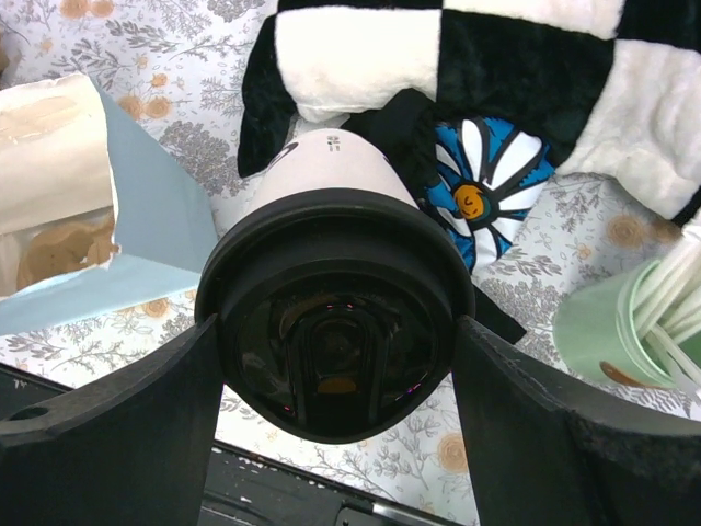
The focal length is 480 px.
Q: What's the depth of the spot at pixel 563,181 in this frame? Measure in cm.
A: Looks like 54.3cm.
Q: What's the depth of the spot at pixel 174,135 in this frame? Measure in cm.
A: Looks like 58.1cm.
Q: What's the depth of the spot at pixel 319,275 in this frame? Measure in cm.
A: Looks like 12.6cm.
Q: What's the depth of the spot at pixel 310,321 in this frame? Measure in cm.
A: Looks like 13.2cm.
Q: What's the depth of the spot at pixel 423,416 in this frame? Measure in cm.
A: Looks like 49.6cm.
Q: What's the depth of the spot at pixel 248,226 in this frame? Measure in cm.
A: Looks like 12.9cm.
